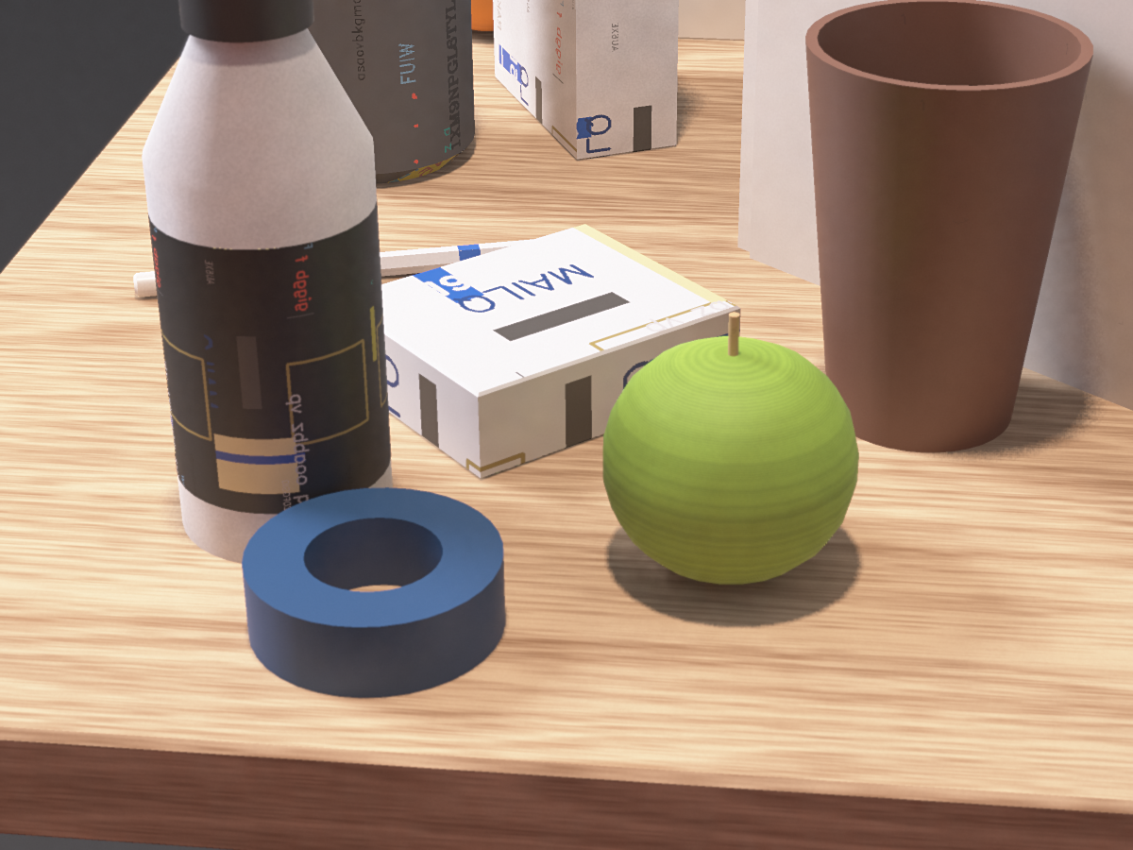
The box at pixel (532, 343) is less than 40 inches from camera, true? Yes
Let me know the depth of the bottle at pixel (265, 273). About 19.1 inches
How far away from the viewer does the spot at pixel (307, 480) sit? About 20.2 inches
From the camera, how far is the cup at pixel (937, 206)? About 20.8 inches
